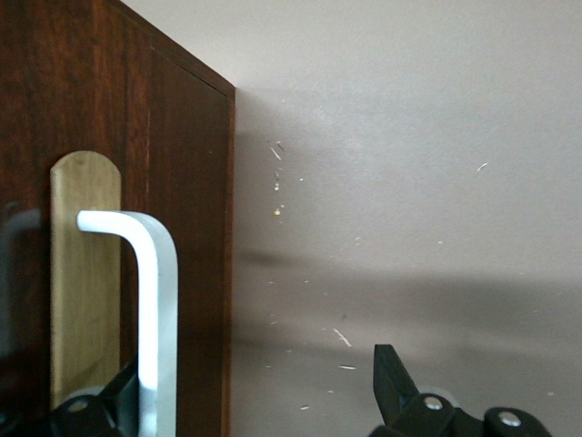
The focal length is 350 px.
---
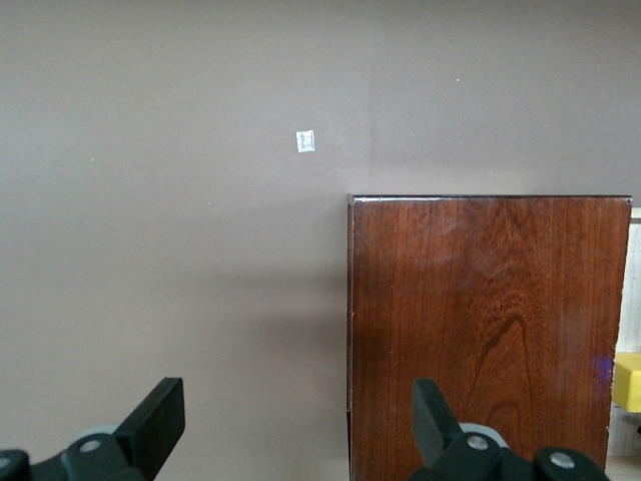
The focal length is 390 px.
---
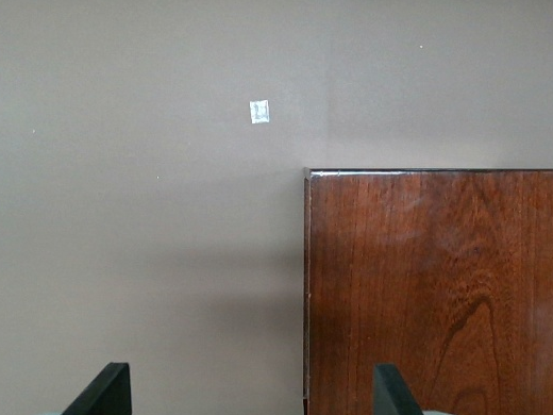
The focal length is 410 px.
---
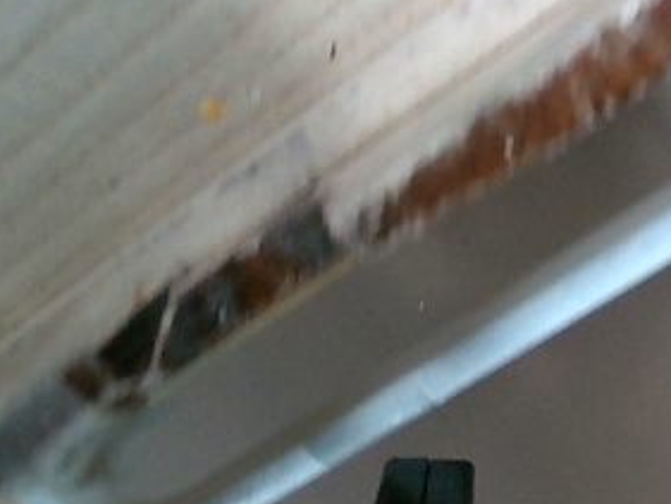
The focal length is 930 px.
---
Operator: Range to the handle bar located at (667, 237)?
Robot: Approx. 14.4cm
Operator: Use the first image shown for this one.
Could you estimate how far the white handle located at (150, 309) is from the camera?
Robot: Approx. 11.8cm
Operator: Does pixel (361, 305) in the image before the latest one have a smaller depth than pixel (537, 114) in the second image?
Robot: Yes
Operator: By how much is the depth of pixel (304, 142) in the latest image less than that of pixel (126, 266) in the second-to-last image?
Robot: 43.9cm
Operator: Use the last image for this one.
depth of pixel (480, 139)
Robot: Approx. 10.9cm
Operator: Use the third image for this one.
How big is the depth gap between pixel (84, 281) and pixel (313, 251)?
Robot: Approx. 22.5cm
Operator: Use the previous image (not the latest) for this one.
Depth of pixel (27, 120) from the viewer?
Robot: Approx. 56.9cm
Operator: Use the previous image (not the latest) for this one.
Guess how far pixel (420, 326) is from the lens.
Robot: Approx. 36.8cm
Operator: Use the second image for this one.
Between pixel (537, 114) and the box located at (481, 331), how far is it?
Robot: Approx. 35.2cm
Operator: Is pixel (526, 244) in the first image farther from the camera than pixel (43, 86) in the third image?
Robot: No
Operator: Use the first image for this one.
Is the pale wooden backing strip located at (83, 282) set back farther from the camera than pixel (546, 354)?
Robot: No
